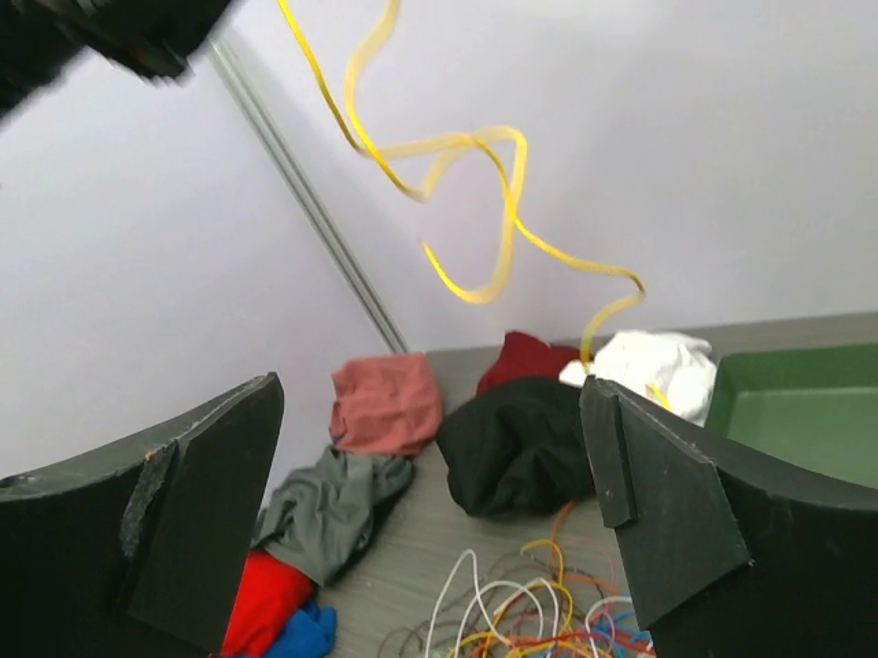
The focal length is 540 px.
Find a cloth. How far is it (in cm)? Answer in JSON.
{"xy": [388, 396], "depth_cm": 84.2}
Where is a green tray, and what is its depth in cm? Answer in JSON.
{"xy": [800, 405], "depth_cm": 55.3}
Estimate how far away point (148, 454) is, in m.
0.09
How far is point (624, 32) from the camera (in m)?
0.58
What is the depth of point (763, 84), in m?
0.55
